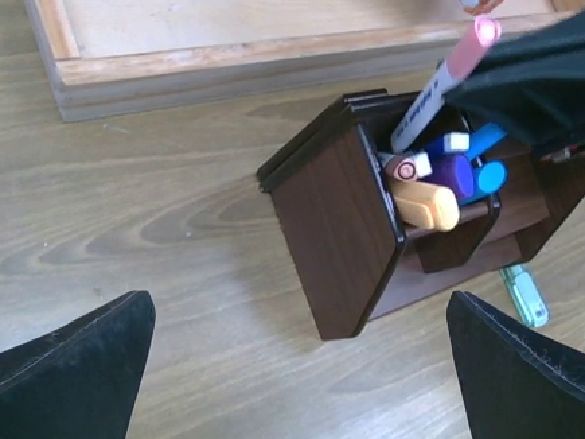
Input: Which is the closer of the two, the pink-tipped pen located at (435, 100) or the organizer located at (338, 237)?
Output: The pink-tipped pen is in front.
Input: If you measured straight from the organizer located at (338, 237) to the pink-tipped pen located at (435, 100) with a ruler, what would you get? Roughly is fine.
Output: That's roughly 107 mm.
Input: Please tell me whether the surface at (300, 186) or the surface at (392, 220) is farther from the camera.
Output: It would be the surface at (300, 186).
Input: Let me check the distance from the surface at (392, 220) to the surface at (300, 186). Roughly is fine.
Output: My estimate is 95 mm.
